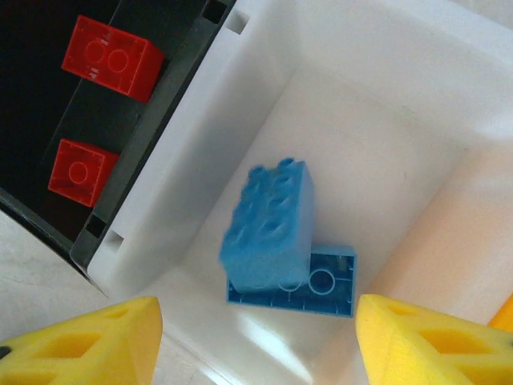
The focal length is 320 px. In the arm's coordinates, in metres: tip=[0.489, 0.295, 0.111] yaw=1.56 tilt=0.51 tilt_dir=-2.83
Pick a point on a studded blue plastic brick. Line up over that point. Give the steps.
Studded blue plastic brick: pixel (264, 254)
Going straight down, the gripper lands at: (274, 278)
Gap right in the picture: about -0.002 m
Gap up in the picture: about 0.011 m
Picture right, in the arm's axes = (cos(yaw), sin(yaw)) = (cos(1.56), sin(1.56)) = (0.011, 1.000)
Picture up, in the arm's axes = (-sin(yaw), cos(yaw)) = (-1.000, 0.011)
Move = gap right * picture right + gap up * picture up = -0.002 * (0.011, 1.000) + 0.011 * (-1.000, 0.011) = (-0.011, -0.002) m
Goal = tip + move = (0.489, 0.295) + (-0.011, -0.002) = (0.478, 0.293) m
Length of the move = sqrt((-0.011)^2 + (-0.002)^2) = 0.011 m
Lined up before the move (within 0.02 m)? 0.011 < 0.02, so yes
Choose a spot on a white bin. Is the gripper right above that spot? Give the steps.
White bin: pixel (387, 92)
Going straight down, the gripper lands at: (274, 278)
Gap right in the picture: about 0.054 m
Gap up in the picture: about 0.085 m
Picture right, in the arm's axes = (cos(yaw), sin(yaw)) = (cos(1.56), sin(1.56)) = (0.011, 1.000)
Picture up, in the arm's axes = (-sin(yaw), cos(yaw)) = (-1.000, 0.011)
Move = gap right * picture right + gap up * picture up = 0.054 * (0.011, 1.000) + 0.085 * (-1.000, 0.011) = (-0.084, 0.055) m
Goal = tip + move = (0.489, 0.295) + (-0.084, 0.055) = (0.405, 0.350) m
Length of the move = sqrt((-0.084)^2 + 0.055^2) = 0.100 m
Lined up (within 0.02 m)? 0.100 >= 0.02, so no
